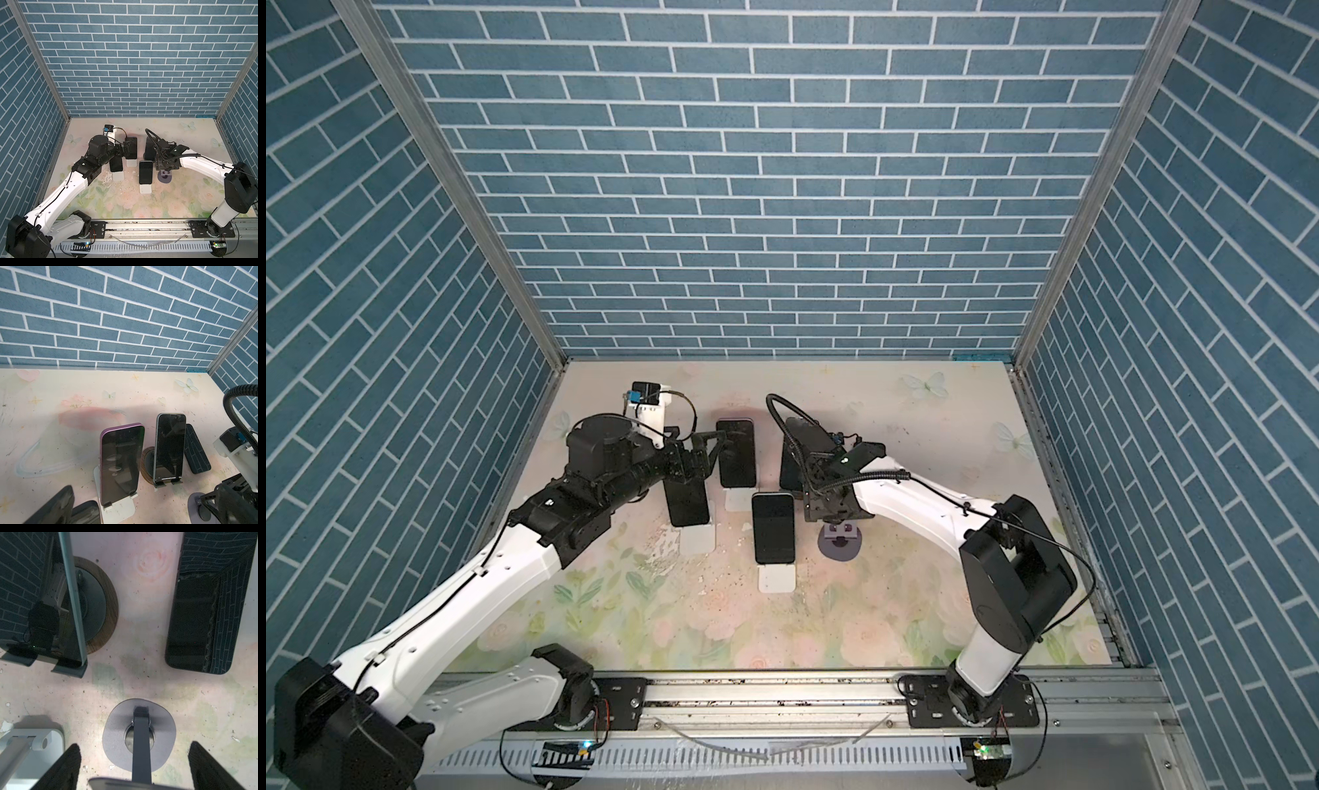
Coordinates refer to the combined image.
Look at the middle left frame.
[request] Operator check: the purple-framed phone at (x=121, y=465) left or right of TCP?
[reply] Left.
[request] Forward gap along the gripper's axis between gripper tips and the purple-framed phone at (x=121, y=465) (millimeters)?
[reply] Around 105 millimeters.
